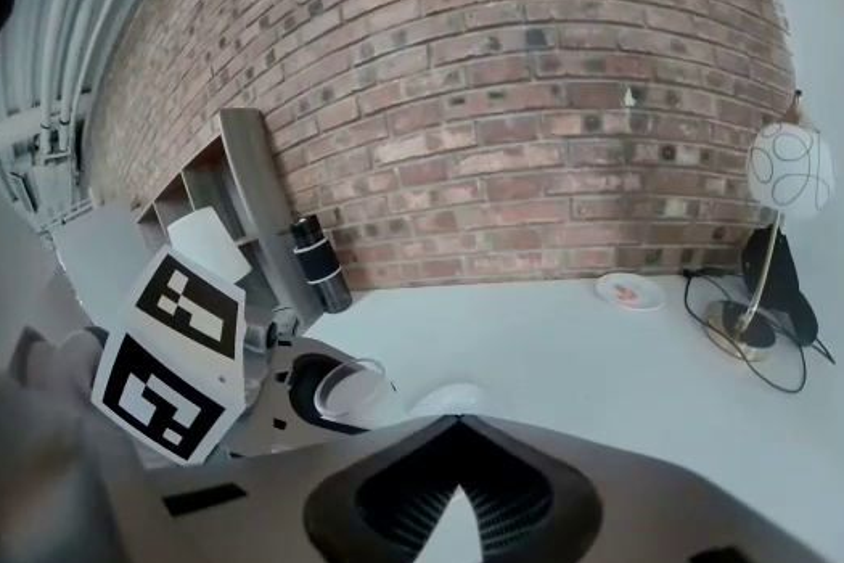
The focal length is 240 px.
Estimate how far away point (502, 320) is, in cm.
47.1
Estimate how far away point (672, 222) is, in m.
0.43
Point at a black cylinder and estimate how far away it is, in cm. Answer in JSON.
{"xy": [320, 264], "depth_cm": 52.8}
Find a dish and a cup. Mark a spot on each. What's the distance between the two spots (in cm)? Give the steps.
Dish: pixel (449, 402), depth: about 31.9 cm
Cup: pixel (331, 386), depth: about 16.3 cm
Difference in the image plane: about 11.2 cm
Depth difference = 31.9 - 16.3 = 15.6 cm
Straight-line distance = sqrt(difference in the image plane^2 + depth difference^2) = sqrt(11.2^2 + 15.6^2) = 19.2 cm
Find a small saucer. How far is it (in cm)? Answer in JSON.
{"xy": [627, 293], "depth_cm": 45.9}
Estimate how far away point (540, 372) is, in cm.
35.0
